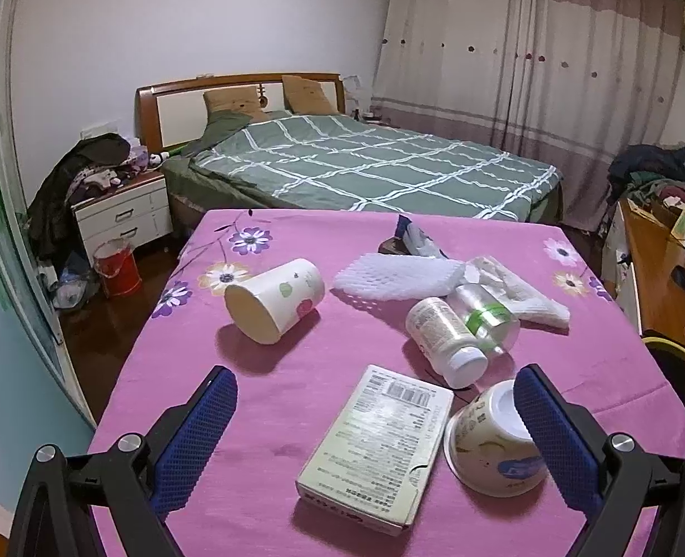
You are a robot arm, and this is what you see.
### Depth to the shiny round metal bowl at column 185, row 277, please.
Can't see any shiny round metal bowl

### Find a wrapper. Give the pixel, then the depth in metres.
column 413, row 238, 0.440 metres

### Find a nightstand and give the pixel.
column 119, row 213

### Need depth of the point at column 460, row 318 from the camera.
0.326 metres

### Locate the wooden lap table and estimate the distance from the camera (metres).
Not visible

